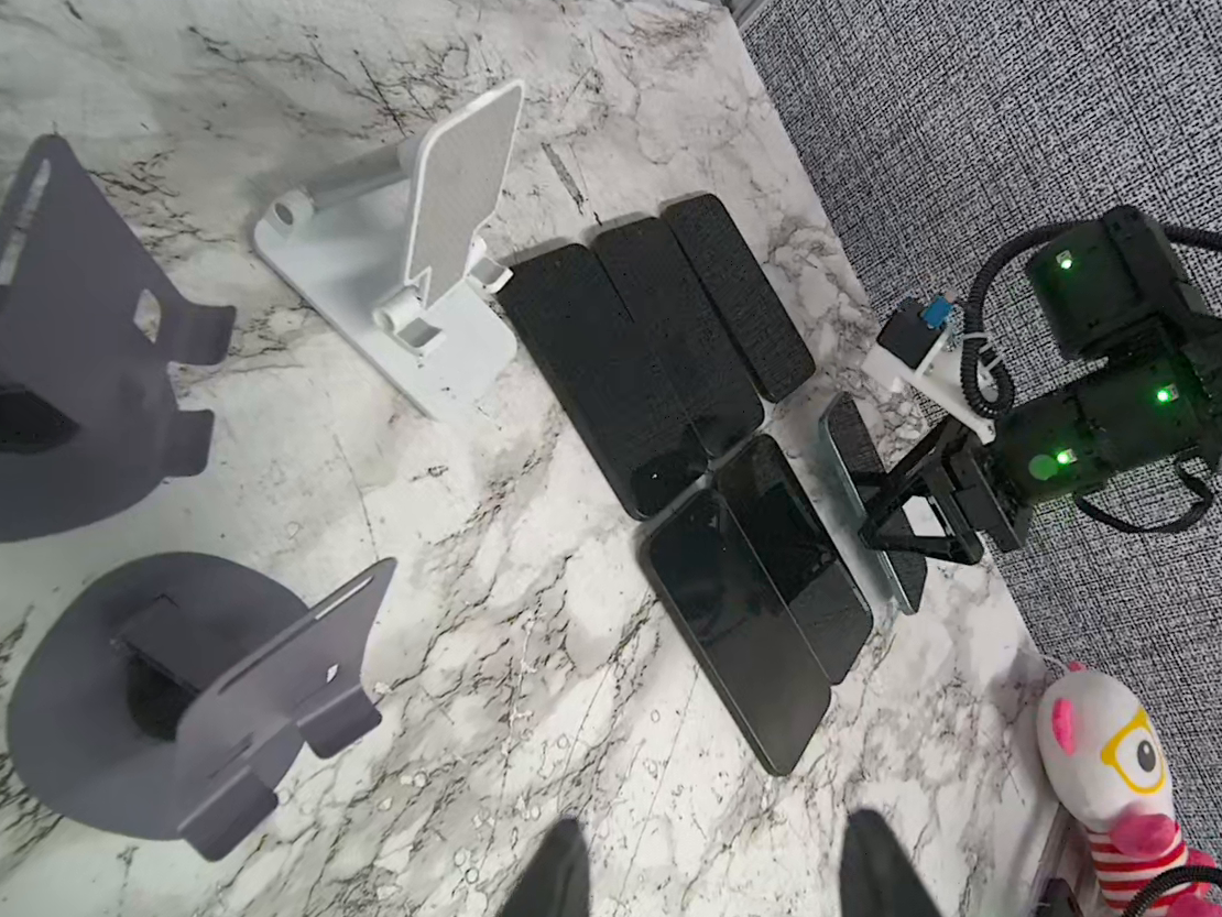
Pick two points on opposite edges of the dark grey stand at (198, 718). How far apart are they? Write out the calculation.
Actual size ≈ 9.6 cm
Edge pixels: (195, 847), (203, 555)
Size in the image = √((203 - 195)² + (847 - 555)²) = 292 px
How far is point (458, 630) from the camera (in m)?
0.32
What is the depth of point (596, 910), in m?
0.32
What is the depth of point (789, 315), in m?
0.57
